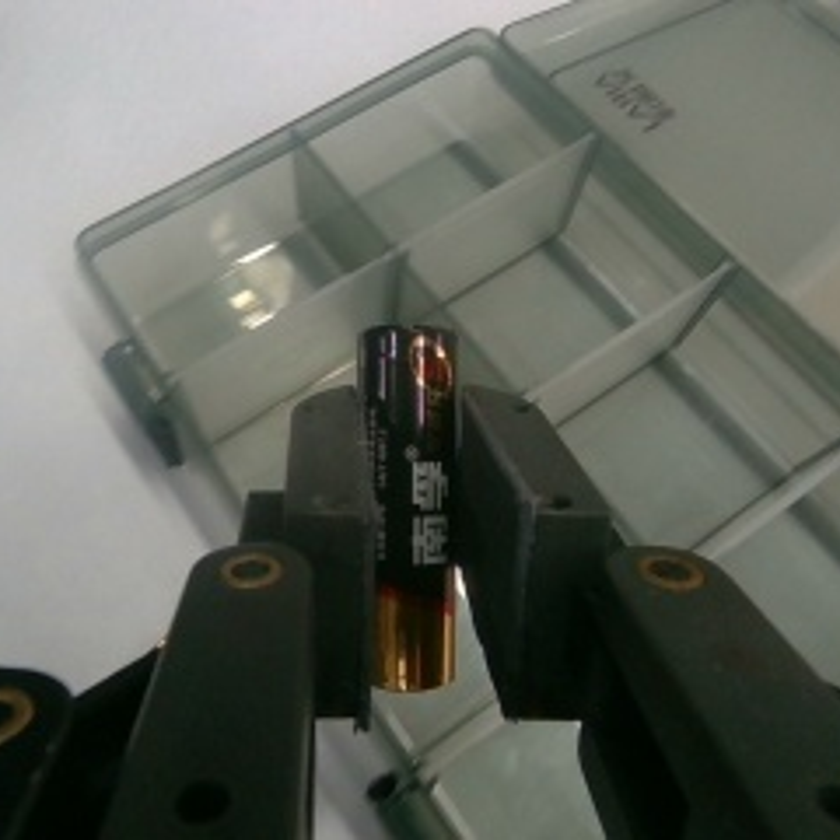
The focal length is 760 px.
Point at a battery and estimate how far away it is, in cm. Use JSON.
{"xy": [407, 355], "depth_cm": 10.9}
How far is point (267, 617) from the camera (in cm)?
6.5
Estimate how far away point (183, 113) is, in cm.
25.7
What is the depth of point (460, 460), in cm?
10.4
